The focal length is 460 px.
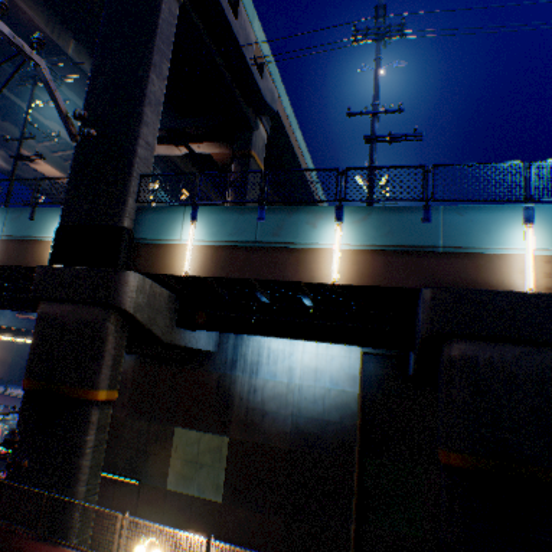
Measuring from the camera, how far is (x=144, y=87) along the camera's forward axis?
17281mm

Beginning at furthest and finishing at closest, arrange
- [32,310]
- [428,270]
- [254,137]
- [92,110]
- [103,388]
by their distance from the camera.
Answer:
[254,137] → [32,310] → [92,110] → [103,388] → [428,270]

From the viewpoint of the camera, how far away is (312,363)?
23.1m

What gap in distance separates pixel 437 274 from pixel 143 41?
14212 millimetres

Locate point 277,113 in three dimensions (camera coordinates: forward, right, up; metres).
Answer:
(35.59, -0.07, 12.70)

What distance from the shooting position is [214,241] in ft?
52.2

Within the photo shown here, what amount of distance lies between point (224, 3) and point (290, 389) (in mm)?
19618

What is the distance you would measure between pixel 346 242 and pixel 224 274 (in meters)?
4.14

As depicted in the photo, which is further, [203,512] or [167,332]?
[203,512]

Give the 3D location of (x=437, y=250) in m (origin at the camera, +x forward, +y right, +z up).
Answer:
(14.22, 4.59, 0.80)

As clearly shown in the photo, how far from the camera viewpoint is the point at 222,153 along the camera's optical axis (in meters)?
39.8

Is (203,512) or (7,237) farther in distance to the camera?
(203,512)

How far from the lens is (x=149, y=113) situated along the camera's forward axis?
17.4 m

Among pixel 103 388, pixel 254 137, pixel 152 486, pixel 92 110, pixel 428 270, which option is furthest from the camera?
pixel 254 137

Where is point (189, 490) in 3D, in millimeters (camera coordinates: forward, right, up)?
(23098, -4443, -10665)

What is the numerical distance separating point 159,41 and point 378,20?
8417 millimetres

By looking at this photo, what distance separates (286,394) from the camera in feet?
75.7

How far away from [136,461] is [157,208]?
1465 cm

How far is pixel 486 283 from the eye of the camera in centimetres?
1377

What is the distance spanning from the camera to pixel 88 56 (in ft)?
95.8

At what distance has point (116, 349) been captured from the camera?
52.2 feet

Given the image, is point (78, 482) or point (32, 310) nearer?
point (78, 482)

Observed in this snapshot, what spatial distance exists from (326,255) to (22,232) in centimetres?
1255
